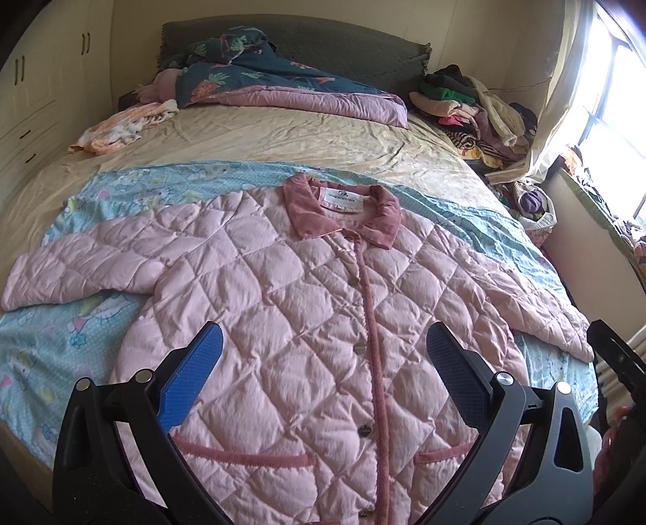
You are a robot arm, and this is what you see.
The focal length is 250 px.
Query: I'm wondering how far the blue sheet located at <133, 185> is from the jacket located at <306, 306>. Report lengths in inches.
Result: 20.9 inches
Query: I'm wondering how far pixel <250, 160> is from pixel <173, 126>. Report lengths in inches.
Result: 20.4 inches
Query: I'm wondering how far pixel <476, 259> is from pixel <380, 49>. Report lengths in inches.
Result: 73.2 inches
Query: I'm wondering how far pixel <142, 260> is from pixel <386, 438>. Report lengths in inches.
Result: 14.8 inches
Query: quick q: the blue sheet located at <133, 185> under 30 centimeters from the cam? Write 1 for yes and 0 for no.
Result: 0
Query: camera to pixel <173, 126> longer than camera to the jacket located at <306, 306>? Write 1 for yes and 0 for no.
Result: 1
